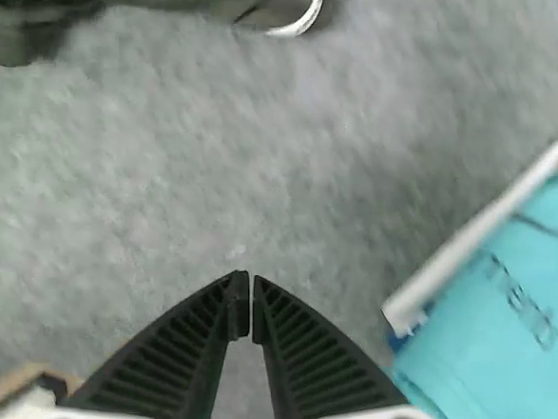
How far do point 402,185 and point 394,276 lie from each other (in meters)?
0.054

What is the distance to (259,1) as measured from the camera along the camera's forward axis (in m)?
0.213

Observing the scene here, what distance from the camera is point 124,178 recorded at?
215 mm

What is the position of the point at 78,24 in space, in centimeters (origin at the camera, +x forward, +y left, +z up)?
(20.1, 9.3, 8.6)

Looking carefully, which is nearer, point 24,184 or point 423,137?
point 24,184

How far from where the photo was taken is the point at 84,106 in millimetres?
207

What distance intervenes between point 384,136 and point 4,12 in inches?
7.59

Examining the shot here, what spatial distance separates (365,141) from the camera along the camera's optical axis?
23.4 cm

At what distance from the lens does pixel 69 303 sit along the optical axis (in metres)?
0.221

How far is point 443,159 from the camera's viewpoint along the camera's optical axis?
24.4 centimetres

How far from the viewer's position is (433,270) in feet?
0.824

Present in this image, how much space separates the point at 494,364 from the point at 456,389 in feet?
0.080

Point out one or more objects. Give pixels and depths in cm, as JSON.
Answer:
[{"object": "teal shirt", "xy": [499, 310], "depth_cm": 20.8}, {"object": "dark green shirt", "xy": [158, 0], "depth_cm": 20.4}]

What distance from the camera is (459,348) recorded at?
0.659 feet

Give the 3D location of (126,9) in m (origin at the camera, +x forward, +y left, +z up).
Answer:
(0.203, 0.071, 0.094)

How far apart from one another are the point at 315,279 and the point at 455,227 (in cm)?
8.9

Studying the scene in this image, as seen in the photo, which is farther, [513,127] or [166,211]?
[513,127]
